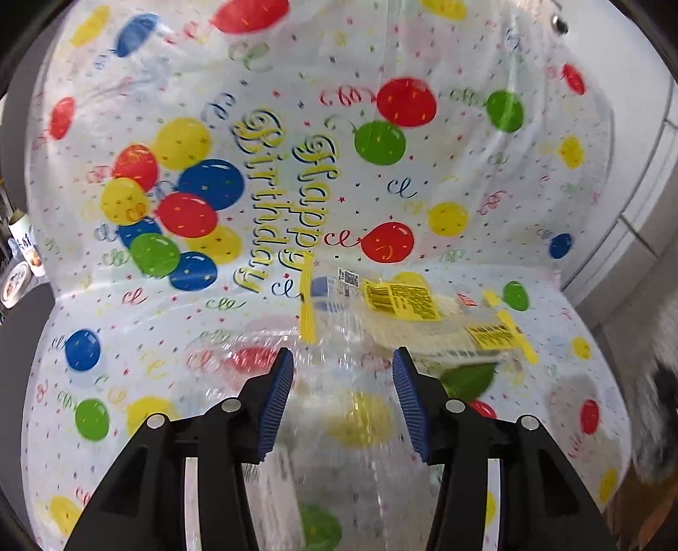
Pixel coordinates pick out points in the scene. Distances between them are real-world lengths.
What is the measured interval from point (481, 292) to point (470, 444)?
0.26 metres

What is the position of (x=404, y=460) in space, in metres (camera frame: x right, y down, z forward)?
(0.042, 0.119, 0.135)

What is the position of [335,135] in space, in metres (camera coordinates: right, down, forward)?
(-0.003, -0.099, 0.167)

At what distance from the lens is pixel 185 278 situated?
21.0 cm

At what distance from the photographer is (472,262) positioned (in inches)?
11.00

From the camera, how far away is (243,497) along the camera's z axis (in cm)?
4.4

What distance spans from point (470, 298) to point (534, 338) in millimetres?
98

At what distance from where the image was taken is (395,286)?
0.25 m

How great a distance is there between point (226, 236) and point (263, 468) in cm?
17.4

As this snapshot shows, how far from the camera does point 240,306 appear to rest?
20.6 centimetres

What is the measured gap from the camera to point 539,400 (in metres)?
0.18

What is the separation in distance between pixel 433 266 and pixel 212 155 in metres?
0.23

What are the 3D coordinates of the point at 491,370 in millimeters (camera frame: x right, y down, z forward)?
(122, 75, 176)

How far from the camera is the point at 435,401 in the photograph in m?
0.08

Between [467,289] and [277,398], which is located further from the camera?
[467,289]

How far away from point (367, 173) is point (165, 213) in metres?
0.17

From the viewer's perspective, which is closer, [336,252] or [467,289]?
[336,252]

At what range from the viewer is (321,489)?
115 mm

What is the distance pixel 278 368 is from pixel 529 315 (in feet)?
1.02

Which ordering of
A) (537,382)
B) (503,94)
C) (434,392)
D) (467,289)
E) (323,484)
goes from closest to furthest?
(434,392)
(323,484)
(503,94)
(537,382)
(467,289)

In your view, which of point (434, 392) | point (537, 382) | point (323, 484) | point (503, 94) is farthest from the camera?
point (537, 382)

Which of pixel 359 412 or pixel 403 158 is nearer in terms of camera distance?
pixel 359 412

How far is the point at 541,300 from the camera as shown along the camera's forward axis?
285 mm
